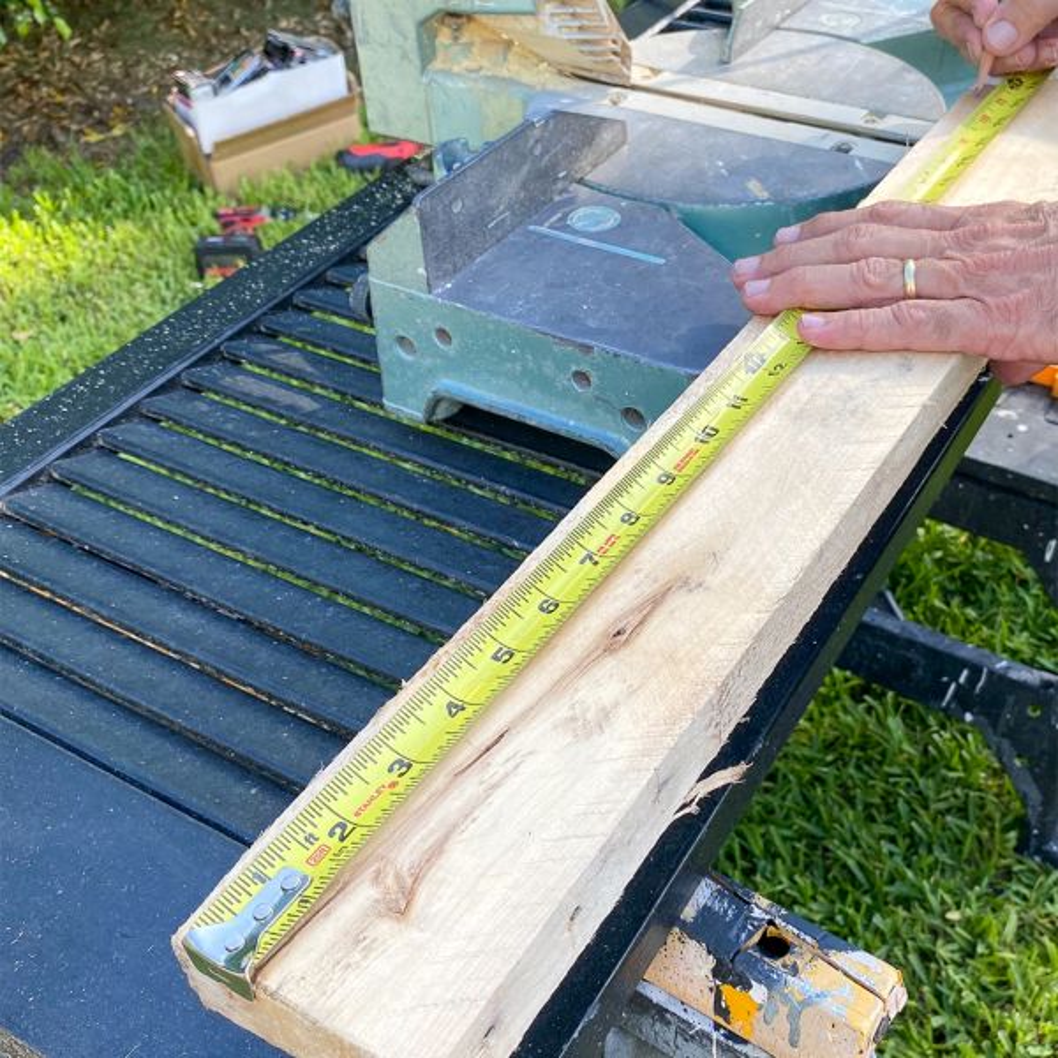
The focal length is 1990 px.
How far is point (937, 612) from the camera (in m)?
2.725
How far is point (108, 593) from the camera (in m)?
1.864
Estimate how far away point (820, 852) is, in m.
2.410
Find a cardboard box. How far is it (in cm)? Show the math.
Pixel: (272, 143)
Edge pixels: (187, 163), (358, 122)
Span in the image = √((358 − 187)² + (163 − 122)²) = 176 px
Actual span ≈ 34.0 cm
Distance = focal length × actual span ÷ span in the image = 1990 × 34.0 ÷ 176 = 384.4 cm
